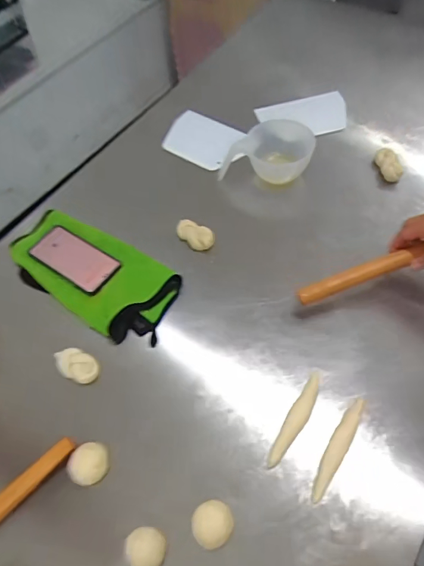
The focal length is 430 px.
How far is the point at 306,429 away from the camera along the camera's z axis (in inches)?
22.11

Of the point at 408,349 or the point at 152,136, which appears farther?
the point at 152,136

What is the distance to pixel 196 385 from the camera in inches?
24.15

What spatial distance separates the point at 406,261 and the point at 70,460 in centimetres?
53.8

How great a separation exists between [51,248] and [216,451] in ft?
1.382

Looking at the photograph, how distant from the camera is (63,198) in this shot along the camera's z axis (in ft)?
2.568

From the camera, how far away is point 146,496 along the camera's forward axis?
0.540 meters

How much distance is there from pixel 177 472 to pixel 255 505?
4.14 inches

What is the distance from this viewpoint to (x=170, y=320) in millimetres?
656

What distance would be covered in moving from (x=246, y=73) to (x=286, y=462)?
71.1cm

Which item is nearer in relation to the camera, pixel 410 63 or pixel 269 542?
pixel 269 542

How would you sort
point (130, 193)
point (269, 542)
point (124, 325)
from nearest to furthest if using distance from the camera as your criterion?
point (269, 542)
point (124, 325)
point (130, 193)

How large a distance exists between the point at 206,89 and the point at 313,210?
0.361m

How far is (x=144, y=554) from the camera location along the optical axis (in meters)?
0.482

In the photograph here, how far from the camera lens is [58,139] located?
1414 millimetres

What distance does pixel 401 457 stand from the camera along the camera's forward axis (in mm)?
538

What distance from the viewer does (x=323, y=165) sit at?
0.770 metres

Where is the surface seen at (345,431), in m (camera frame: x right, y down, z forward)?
(0.174, 0.194, 0.560)

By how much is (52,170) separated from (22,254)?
3.007 ft

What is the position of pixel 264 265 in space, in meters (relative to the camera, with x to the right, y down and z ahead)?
(0.087, -0.029, 0.719)

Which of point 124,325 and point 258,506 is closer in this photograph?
point 258,506

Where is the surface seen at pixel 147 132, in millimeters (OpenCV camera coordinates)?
(-122, -285, 813)

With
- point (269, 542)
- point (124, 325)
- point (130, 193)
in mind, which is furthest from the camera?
point (130, 193)
